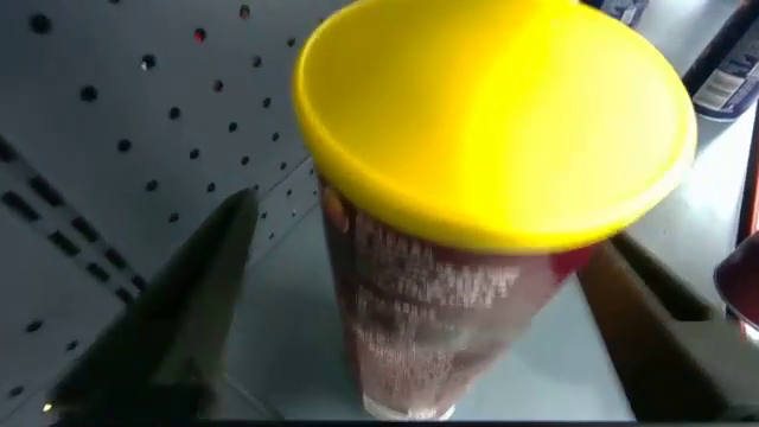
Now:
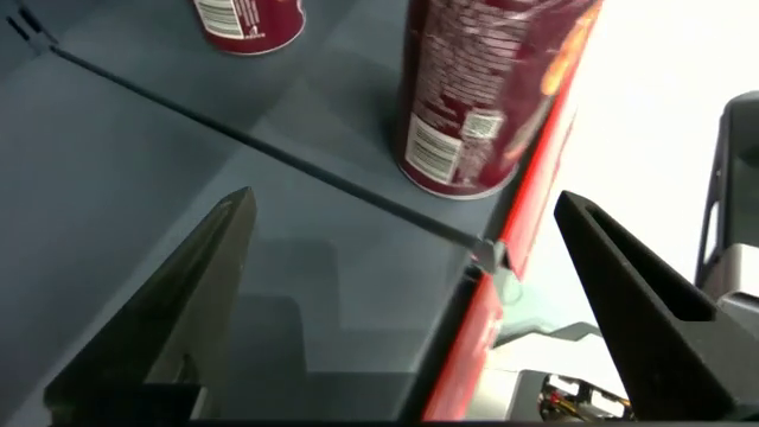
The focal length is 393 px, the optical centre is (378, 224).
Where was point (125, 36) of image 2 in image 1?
[255, 332]
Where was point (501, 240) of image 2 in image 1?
out of view
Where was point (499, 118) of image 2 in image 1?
out of view
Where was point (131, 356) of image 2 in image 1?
on the gripper
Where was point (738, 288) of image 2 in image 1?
out of view
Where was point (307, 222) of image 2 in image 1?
out of view
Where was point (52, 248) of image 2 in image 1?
out of view
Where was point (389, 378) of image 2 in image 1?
out of view
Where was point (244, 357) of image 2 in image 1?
out of view
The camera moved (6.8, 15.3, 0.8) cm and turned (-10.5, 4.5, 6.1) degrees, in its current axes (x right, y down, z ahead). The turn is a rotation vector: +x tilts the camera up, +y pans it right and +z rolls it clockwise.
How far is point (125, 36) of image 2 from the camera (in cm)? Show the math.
In image 1: (255, 332)
Lens distortion: small
With the camera's turn undone = (255, 332) rotated by (10.5, -4.5, -6.1) degrees = (234, 273)
Shift in y = 273 - 36 = 237 px
Pixels from centre = 273 - 224 = 49 px
Depth = (focal length · move down - pixels from centre · move ahead) / shift = (393 · 15.3 - 49 · 0.8) / 237 = (6012.9 - 39.2) / 237 = 5973.7 / 237 = 25.2 cm
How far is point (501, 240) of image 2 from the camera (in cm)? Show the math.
In image 1: out of view, so can't triangulate
Depth by eye ≈ 19.1 cm
